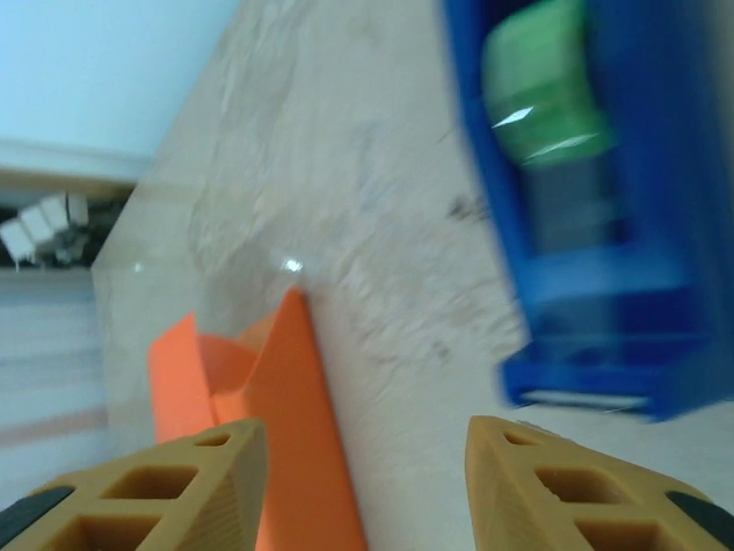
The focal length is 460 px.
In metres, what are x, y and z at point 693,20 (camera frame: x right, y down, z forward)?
(0.092, -0.072, 0.128)

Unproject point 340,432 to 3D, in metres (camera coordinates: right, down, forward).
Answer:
(-0.017, 0.102, 0.298)

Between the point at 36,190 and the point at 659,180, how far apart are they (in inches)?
30.90

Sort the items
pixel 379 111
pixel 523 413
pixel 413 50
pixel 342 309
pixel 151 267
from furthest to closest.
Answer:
1. pixel 151 267
2. pixel 342 309
3. pixel 379 111
4. pixel 413 50
5. pixel 523 413

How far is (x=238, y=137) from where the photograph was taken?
39.3 cm

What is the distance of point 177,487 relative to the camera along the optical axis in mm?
73

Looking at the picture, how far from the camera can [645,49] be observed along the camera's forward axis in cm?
10.7

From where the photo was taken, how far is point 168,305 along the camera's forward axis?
532mm

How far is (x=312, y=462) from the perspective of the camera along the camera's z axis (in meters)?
0.276

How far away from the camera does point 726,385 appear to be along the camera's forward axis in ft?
0.397

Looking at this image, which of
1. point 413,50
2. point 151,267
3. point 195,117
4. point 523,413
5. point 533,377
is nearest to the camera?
point 533,377

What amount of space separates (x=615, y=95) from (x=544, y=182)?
0.028 metres

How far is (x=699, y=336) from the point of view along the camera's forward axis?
0.378ft

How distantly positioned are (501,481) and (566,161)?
8.6 centimetres

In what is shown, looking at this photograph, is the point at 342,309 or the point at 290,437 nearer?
the point at 290,437

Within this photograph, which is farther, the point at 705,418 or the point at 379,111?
the point at 379,111

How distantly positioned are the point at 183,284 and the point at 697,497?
1.625 feet

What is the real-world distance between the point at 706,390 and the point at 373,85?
0.729 feet

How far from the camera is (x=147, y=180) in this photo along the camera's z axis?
58.0 centimetres

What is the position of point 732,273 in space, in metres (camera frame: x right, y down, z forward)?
(0.102, -0.001, 0.126)

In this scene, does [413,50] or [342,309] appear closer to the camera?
[413,50]

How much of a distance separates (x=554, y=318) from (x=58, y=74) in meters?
0.534

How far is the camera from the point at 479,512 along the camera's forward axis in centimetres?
8.6
